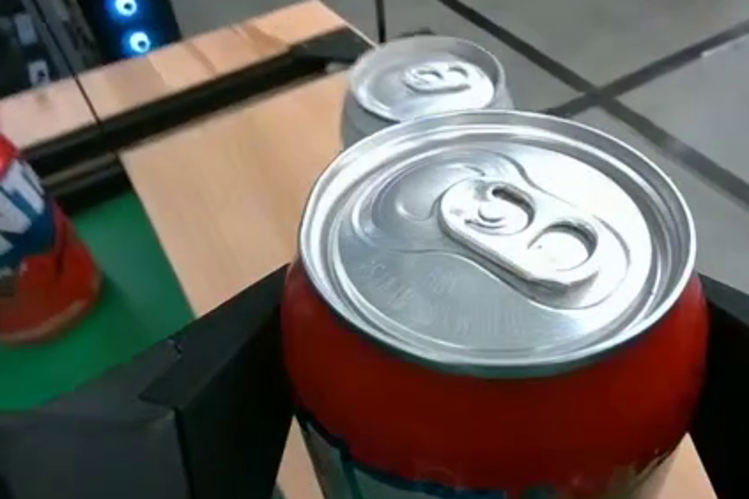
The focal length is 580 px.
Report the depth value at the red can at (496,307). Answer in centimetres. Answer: approx. 7.0cm
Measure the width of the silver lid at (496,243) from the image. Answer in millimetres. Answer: approx. 53mm
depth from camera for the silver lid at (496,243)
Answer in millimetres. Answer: approx. 77mm
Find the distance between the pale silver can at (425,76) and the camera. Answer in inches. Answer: approx. 7.9in
